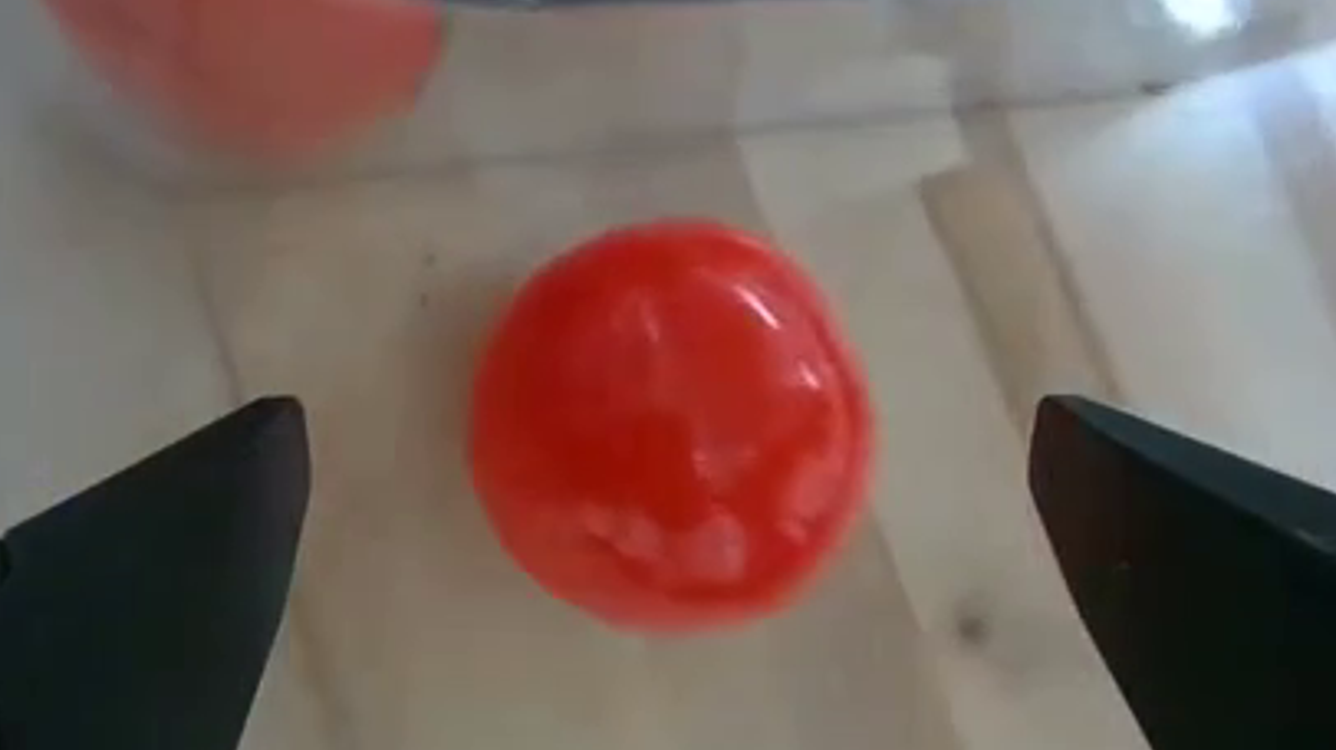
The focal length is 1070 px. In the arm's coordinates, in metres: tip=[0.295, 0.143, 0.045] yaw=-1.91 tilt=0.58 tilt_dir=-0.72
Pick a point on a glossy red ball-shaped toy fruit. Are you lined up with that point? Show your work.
Glossy red ball-shaped toy fruit: pixel (676, 422)
Spot straight below the gripper: (645, 442)
Gap right in the picture ≈ 0.004 m
Gap up in the picture ≈ 0.001 m
Picture right, in the arm's axes = (cos(yaw), sin(yaw)) = (cos(-1.91), sin(-1.91)) = (-0.333, -0.943)
Picture up, in the arm's axes = (-sin(yaw), cos(yaw)) = (0.943, -0.333)
Move = gap right × picture right + gap up × picture up = 0.004 × (-0.333, -0.943) + 0.001 × (0.943, -0.333) = (0.000, -0.004) m
Goal = tip + move = (0.295, 0.143) + (0.000, -0.004) = (0.295, 0.139) m
Length of the move = √(0.000² + (-0.004)²) = 0.004 m
Lined up (within 0.02 m)? 0.004 < 0.02, so yes
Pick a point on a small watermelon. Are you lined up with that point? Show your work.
Small watermelon: pixel (264, 50)
Spot straight below the gripper: (645, 442)
Gap right in the picture ≈ -0.047 m
Gap up in the picture ≈ 0.045 m
Picture right, in the arm's axes = (cos(yaw), sin(yaw)) = (cos(-1.91), sin(-1.91)) = (-0.333, -0.943)
Picture up, in the arm's axes = (-sin(yaw), cos(yaw)) = (0.943, -0.333)
Move = gap right × picture right + gap up × picture up = -0.047 × (-0.333, -0.943) + 0.045 × (0.943, -0.333) = (0.058, 0.029) m
Goal = tip + move = (0.295, 0.143) + (0.058, 0.029) = (0.353, 0.172) m
Length of the move = √(0.058² + 0.029²) = 0.065 m
Lined up (within 0.02 m)? 0.065 ≥ 0.02, so no
